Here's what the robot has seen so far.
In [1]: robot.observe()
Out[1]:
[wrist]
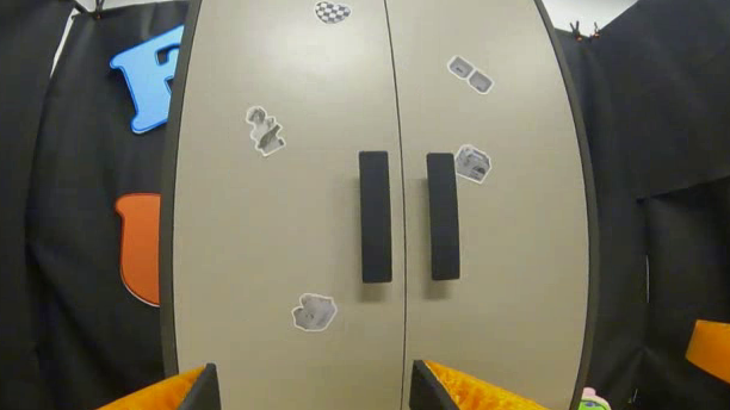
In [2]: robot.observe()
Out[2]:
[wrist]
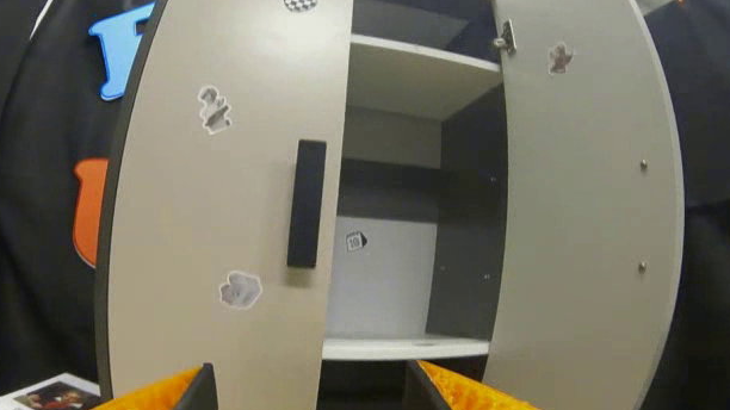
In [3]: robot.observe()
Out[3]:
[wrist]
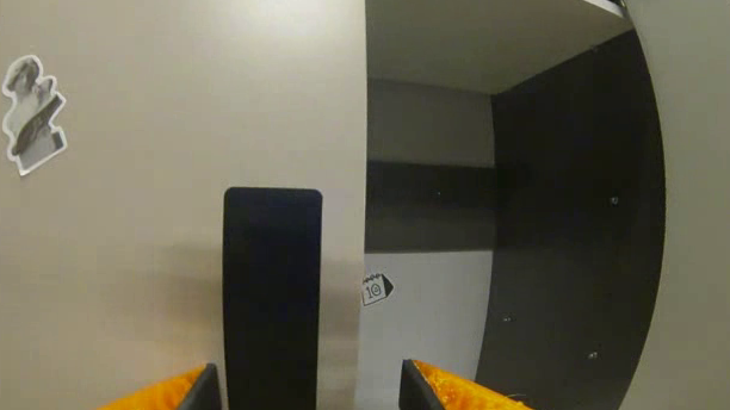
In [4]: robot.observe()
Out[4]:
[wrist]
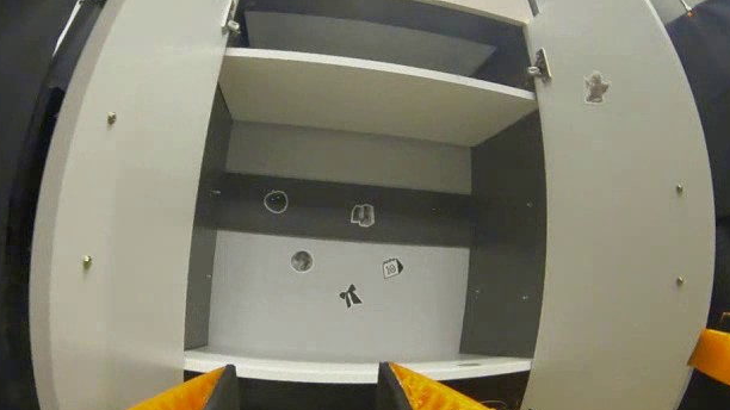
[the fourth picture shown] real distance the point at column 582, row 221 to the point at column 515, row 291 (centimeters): 19
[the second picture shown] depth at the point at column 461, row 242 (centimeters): 63
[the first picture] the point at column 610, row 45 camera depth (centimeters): 104
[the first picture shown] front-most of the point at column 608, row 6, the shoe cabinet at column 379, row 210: shoe cabinet at column 379, row 210
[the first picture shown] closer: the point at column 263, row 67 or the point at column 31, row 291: point at column 263, row 67
